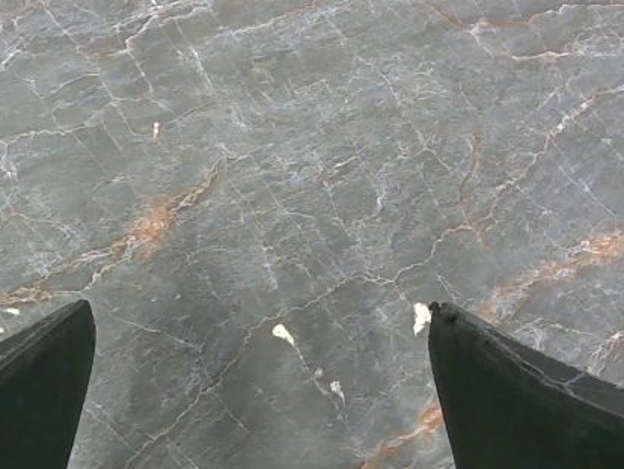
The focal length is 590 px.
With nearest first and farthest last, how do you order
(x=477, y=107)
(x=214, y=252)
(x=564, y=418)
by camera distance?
(x=564, y=418)
(x=214, y=252)
(x=477, y=107)

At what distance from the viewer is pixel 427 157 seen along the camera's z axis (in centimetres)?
22.4

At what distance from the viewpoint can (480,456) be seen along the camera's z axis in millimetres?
117

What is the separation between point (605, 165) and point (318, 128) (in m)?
0.113

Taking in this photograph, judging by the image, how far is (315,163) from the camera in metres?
0.215

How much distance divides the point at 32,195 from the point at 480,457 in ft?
0.519

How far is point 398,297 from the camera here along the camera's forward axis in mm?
202

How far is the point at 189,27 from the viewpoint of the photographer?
227 millimetres

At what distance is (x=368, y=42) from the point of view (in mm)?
239

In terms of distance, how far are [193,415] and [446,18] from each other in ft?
0.613

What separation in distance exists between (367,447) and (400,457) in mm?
11

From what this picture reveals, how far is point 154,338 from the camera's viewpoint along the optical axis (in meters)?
0.182

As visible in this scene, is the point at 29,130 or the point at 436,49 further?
the point at 436,49

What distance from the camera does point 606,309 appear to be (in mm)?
214

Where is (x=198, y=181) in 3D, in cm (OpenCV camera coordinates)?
(-4.0, -1.8, 20.4)

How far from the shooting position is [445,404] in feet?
0.453

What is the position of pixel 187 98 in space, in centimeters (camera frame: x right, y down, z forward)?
(-4.6, -5.0, 21.5)

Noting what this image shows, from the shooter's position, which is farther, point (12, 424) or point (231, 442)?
point (231, 442)

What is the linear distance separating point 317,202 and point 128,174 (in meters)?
0.066

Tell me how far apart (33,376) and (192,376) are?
0.077m

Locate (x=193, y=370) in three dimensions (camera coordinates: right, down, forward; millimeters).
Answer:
(-37, 42, 180)

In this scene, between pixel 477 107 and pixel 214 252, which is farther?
pixel 477 107

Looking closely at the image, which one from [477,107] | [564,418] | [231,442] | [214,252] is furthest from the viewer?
[477,107]
